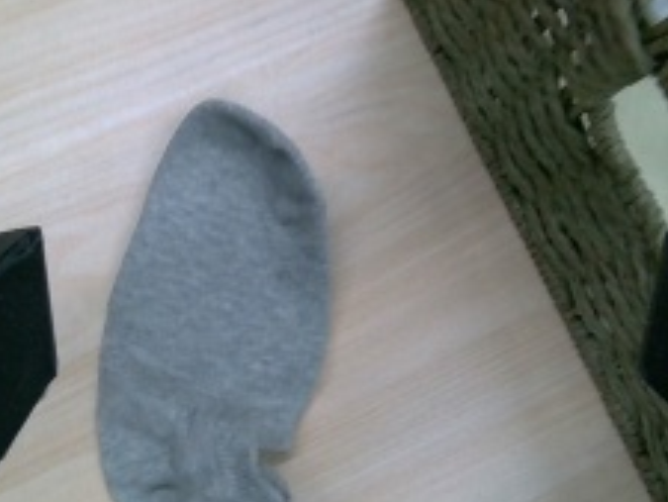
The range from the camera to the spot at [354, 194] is 23.8 cm.
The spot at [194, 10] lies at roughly 24.2 cm from the camera.
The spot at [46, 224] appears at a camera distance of 22.7 cm.
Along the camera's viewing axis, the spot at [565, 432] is 23.4 cm out.
